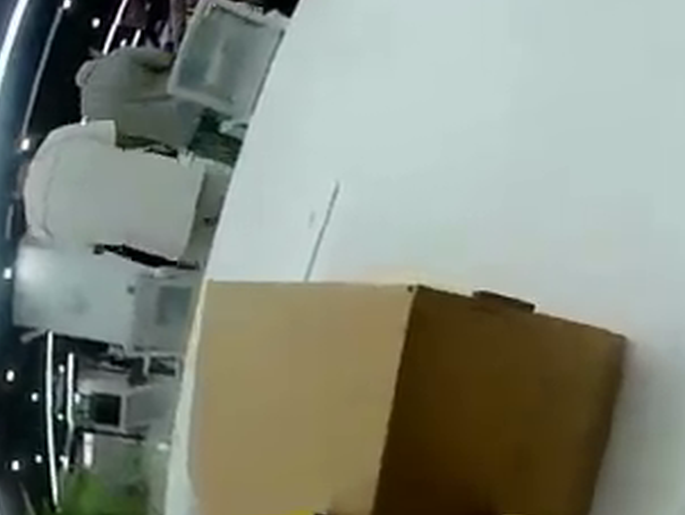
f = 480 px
> does the spot at pixel 636,497 sit further than 0.2 m away from the lens
No
> From where the camera stands, is the spot at pixel 1,463 or the box at 404,434 closer?
The box at 404,434
> Determine whether the spot at pixel 28,398 is positioned at a distance of less than 10 m from the camera.
Yes
> The box at 404,434 is how far from the spot at pixel 252,41 in m?
2.110 m
> Given 3.9 m, is the spot at pixel 252,41 nearer the camera than that?
Yes
